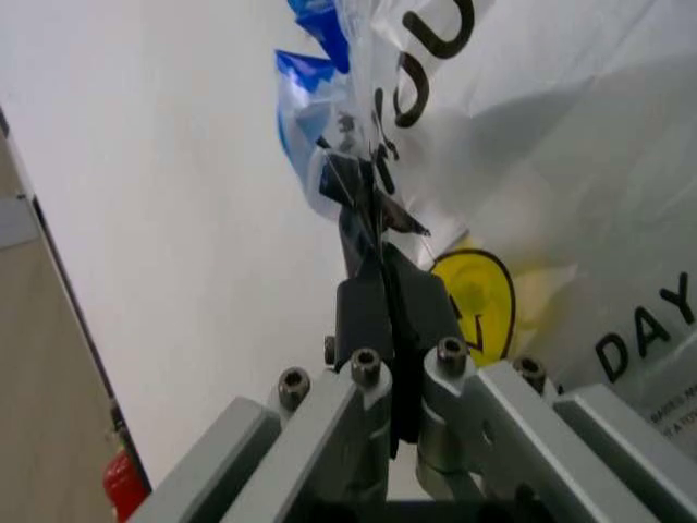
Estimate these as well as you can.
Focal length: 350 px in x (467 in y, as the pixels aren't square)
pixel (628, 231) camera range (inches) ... 8.9
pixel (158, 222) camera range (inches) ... 22.1
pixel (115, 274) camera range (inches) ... 26.0
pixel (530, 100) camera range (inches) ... 10.1
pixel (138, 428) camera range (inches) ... 28.6
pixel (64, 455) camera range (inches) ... 62.0
